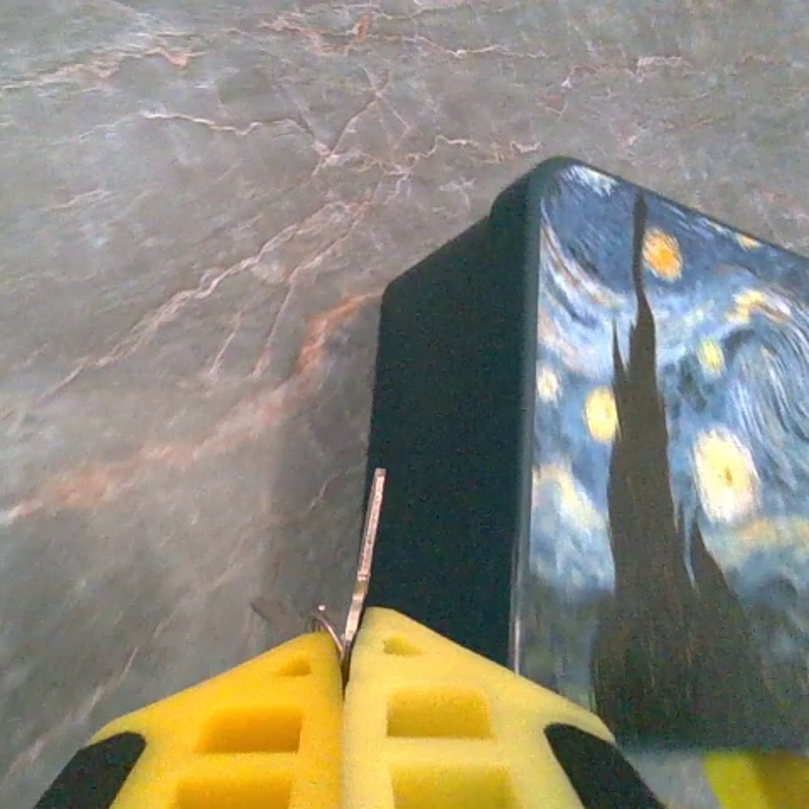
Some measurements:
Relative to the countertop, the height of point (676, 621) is 2.9 inches.
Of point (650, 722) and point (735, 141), point (650, 722) is higher.
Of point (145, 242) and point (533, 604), point (533, 604) is higher.
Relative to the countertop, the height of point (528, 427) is 2.9 inches.
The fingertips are 3.5 inches off the countertop.
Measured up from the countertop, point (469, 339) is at 2.1 inches.
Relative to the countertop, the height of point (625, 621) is 2.9 inches.
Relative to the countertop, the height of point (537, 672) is 3.0 inches.
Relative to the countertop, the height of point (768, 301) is 3.0 inches.
